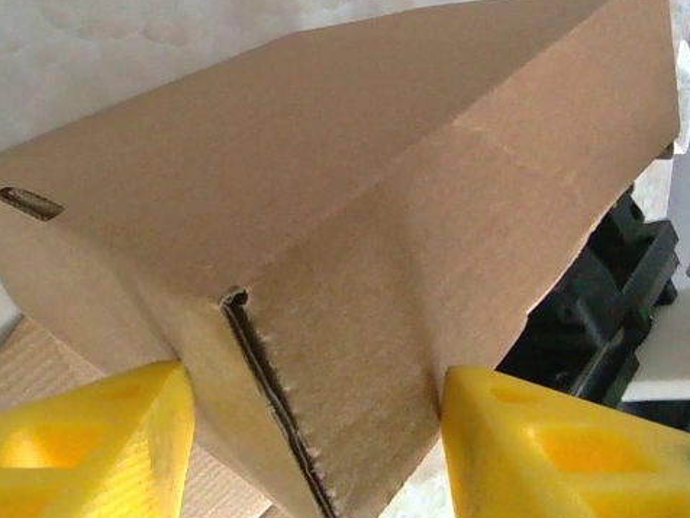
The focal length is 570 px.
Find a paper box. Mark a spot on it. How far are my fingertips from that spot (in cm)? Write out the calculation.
Where the fingertips would meet: at (318, 391), depth ≈ 9.4 cm
Paper box: at (331, 218), depth ≈ 7.7 cm
Ahead = object depth - fingertip depth = 7.7 - 9.4 = -1.7 cm
Right of the fingertips ≈ 0.2 cm
Down from the fingertips ≈ -3.0 cm
Total distance = √(ahead² + right² + down²) = √((-1.7)² + 0.2² + (-3.0)²) = 3.5 cm
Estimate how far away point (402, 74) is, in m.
0.13
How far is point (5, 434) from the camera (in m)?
0.07
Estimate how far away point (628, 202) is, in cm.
19.7
